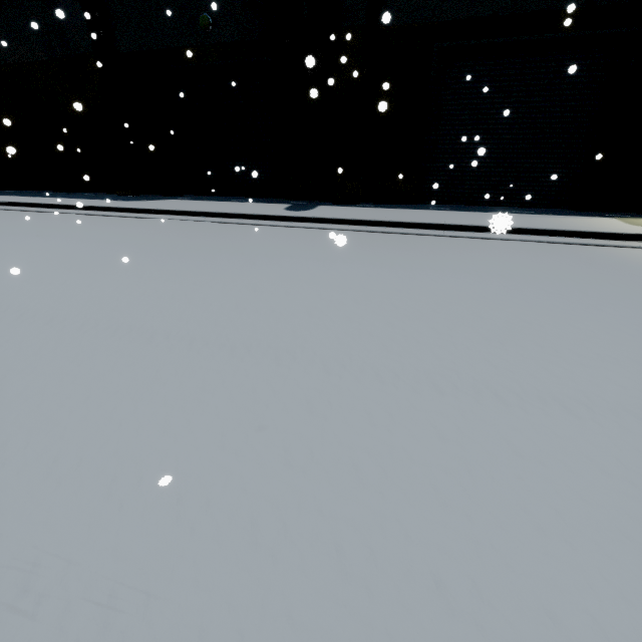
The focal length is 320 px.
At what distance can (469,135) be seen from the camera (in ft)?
34.3

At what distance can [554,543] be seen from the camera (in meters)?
2.21

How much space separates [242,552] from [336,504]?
2.40 ft

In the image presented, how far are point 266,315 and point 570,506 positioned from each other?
4108mm

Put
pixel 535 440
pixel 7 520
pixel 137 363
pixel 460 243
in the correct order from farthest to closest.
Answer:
pixel 460 243 → pixel 137 363 → pixel 535 440 → pixel 7 520

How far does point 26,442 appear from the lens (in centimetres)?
300

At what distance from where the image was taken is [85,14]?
8539 millimetres

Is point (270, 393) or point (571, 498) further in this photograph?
point (270, 393)

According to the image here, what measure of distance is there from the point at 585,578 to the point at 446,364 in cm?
219

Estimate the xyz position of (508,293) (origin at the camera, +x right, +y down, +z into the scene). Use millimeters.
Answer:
(3322, -490, 5699)

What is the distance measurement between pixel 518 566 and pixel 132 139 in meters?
17.3

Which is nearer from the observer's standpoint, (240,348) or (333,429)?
(333,429)

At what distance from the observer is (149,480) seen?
2.65m

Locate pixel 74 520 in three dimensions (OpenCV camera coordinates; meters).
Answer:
(-1.84, 1.49, 2.39)

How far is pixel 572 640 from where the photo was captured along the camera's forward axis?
70.2 inches

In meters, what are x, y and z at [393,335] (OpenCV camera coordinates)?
(1.02, 0.20, 4.51)

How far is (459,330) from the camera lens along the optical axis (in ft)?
15.1

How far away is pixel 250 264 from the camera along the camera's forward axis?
717 centimetres

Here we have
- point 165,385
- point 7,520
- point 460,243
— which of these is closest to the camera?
point 7,520

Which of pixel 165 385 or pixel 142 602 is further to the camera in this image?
pixel 165 385

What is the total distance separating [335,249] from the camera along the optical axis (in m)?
8.04

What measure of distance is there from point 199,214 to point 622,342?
11467mm

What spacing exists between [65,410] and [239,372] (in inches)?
70.3
